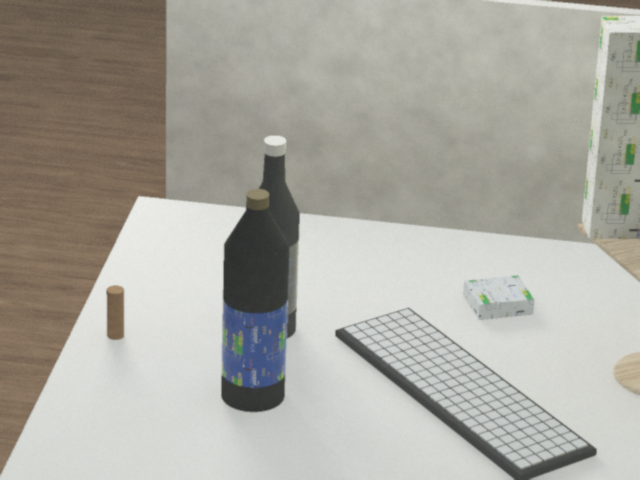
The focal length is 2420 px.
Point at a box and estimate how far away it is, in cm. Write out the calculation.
Position in the image: (498, 297)
Endpoints: (466, 300), (530, 294)
Size in the image = sqrt((530 - 466)^2 + (300 - 294)^2) = 64 px
Actual size ≈ 9.5 cm
Depth = focal length * actual size / size in the image = 2420 * 9.5 / 64 = 359.2 cm
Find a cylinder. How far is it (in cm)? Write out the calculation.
Position in the image: (115, 312)
Endpoints: (115, 285), (115, 339)
Size in the image = 339 - 285 = 54 px
Actual size ≈ 8.0 cm
Depth = focal length * actual size / size in the image = 2420 * 8.0 / 54 = 358.5 cm
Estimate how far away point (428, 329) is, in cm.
347.1
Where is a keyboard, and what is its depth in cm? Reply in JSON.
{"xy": [466, 394], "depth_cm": 331.9}
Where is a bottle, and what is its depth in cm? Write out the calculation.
Position in the image: (254, 309)
Endpoints: (223, 299), (287, 301)
Size in the image = sqrt((287 - 223)^2 + (301 - 299)^2) = 64 px
Actual size ≈ 8.5 cm
Depth = focal length * actual size / size in the image = 2420 * 8.5 / 64 = 321.4 cm
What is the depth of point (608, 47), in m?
3.158
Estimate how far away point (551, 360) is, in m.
3.439
